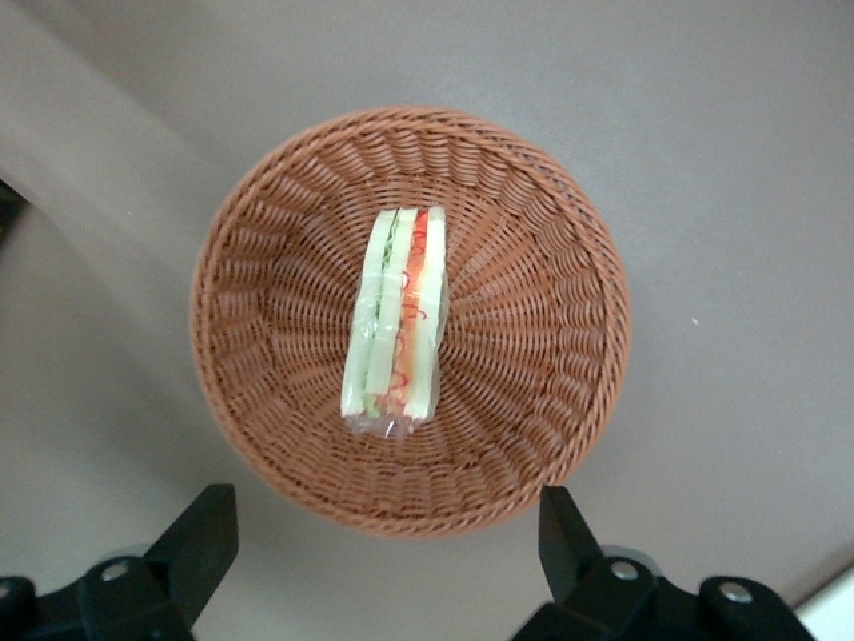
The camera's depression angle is 78°.
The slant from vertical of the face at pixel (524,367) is 84°.
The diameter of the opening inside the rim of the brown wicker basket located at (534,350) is 10.7 inches.
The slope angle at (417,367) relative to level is 41°.
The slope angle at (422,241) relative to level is 45°.
